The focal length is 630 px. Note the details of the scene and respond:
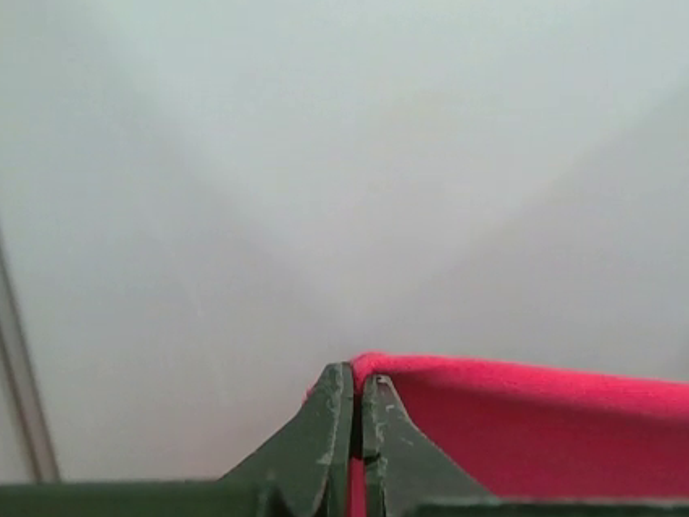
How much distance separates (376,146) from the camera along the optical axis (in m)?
0.713

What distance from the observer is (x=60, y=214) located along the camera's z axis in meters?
0.697

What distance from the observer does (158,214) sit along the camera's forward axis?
2.333 ft

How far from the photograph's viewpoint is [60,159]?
2.221 ft

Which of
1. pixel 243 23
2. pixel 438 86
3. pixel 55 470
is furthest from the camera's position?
pixel 55 470

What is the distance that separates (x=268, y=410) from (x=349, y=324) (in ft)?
0.531

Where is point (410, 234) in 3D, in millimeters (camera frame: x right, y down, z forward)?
(80, -28, 755)

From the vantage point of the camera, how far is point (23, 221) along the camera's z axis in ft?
2.282

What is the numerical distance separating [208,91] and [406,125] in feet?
0.700

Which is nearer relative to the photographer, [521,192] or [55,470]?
[521,192]

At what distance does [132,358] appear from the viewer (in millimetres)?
773

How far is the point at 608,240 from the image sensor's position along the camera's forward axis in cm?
79.0

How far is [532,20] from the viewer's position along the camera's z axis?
2.237 ft

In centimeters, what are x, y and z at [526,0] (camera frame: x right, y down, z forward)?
(19.2, -27.1, 67.5)

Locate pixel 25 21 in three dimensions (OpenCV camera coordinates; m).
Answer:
(-0.305, -0.225, 0.628)

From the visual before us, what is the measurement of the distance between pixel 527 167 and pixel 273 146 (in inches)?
11.63

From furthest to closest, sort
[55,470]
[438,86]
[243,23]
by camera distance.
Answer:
1. [55,470]
2. [438,86]
3. [243,23]

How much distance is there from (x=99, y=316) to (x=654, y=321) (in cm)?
72.0

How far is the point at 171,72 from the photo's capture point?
25.95 inches

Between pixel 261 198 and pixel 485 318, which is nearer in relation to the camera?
pixel 261 198

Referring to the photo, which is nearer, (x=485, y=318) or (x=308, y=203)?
(x=308, y=203)

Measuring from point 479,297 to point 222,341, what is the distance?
32.5 cm

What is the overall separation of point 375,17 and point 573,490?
586 mm
